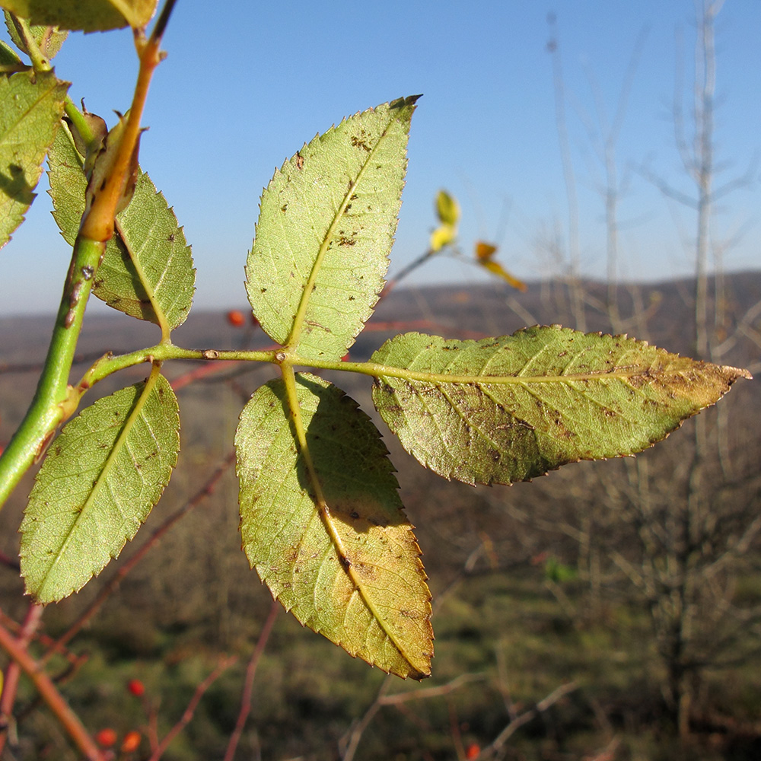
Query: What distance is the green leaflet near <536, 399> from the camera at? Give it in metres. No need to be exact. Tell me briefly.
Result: Roughly 0.08 m from the viewpoint.
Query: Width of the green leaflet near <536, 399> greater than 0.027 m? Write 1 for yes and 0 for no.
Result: 0
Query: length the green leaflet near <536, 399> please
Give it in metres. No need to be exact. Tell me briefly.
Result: 0.04 m or so.
